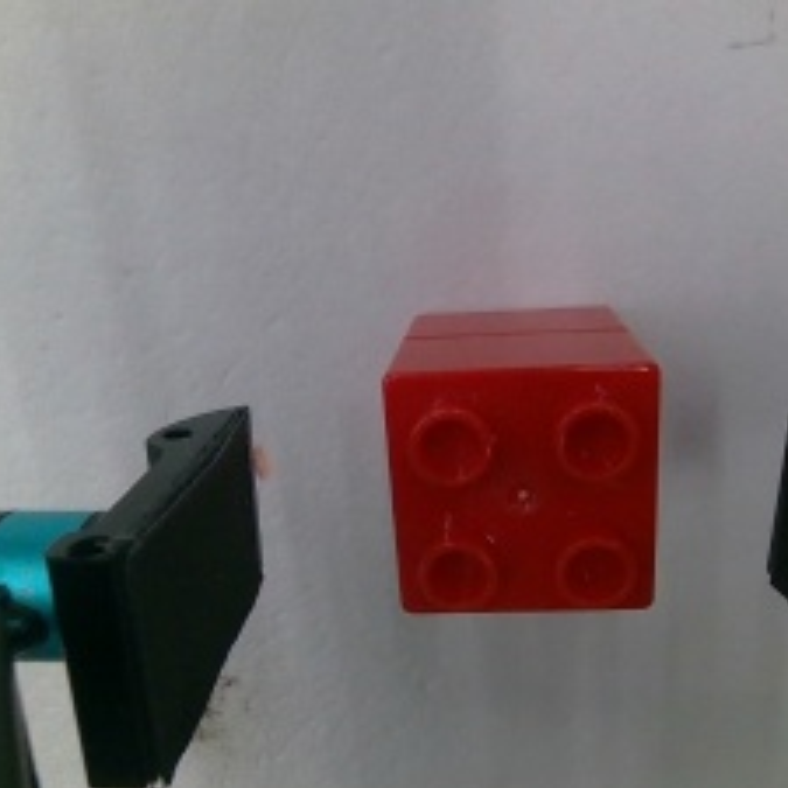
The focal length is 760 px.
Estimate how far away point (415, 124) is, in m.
0.115
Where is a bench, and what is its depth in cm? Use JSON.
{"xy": [436, 159], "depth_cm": 11.7}
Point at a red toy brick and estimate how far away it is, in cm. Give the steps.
Position in the image: (523, 464)
Edge pixels: (389, 466), (655, 455)
Apparent span = √((655 − 389)² + (466 − 455)²) = 266 px
Physical span ≈ 2.9 cm
Distance from the camera = focal length × physical span / apparent span = 760 × 2.9 / 266 = 8.3 cm
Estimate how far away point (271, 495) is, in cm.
13.5
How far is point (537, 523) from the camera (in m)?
0.086
